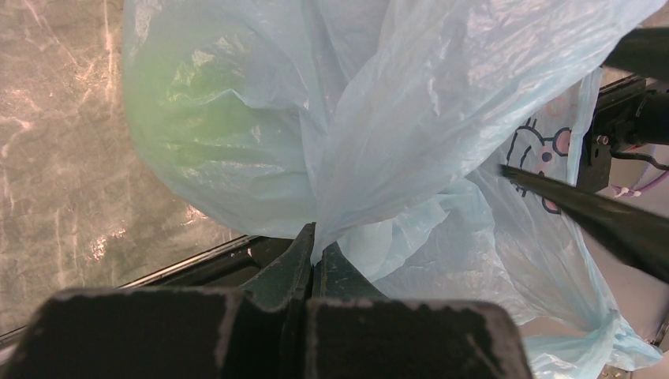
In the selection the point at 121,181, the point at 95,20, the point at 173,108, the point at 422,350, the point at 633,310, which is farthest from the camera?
the point at 633,310

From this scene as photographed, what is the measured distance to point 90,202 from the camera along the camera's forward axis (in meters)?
0.219

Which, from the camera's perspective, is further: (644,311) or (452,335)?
(644,311)

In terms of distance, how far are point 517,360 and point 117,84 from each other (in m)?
0.247

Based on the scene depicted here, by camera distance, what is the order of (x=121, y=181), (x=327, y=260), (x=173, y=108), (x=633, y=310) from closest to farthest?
(x=327, y=260)
(x=173, y=108)
(x=121, y=181)
(x=633, y=310)

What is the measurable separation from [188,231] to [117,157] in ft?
0.226

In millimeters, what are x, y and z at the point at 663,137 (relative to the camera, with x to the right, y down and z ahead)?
(395, -64, 404)

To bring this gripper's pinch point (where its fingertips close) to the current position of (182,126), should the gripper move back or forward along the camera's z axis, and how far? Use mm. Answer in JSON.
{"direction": "forward", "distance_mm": 21}

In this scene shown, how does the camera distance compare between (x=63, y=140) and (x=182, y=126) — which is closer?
(x=182, y=126)

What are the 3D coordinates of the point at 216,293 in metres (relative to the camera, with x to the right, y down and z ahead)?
(-0.012, 0.010, 0.035)

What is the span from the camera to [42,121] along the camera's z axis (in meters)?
0.198

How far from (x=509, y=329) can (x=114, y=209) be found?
253 millimetres

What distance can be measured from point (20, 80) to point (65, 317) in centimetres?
23.0

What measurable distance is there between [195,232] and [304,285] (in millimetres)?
194

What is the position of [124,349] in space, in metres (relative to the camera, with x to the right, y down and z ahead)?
(-0.019, 0.014, 0.031)

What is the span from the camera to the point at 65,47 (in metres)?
0.194

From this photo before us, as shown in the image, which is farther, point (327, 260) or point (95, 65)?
point (95, 65)

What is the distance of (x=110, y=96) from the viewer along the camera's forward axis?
20.9 cm

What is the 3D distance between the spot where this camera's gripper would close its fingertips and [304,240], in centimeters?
3.0

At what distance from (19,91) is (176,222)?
11.5cm

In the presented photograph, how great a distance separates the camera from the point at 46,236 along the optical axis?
0.214 metres

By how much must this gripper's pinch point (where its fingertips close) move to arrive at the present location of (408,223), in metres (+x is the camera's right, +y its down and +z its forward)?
(0.051, 0.002, 0.054)

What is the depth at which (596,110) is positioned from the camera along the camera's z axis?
394mm

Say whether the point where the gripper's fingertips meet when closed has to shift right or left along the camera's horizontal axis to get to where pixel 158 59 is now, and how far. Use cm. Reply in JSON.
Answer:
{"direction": "left", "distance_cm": 7.9}

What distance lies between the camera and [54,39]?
191 millimetres

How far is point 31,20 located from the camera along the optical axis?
18.5 cm

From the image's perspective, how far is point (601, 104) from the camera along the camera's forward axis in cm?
39.8
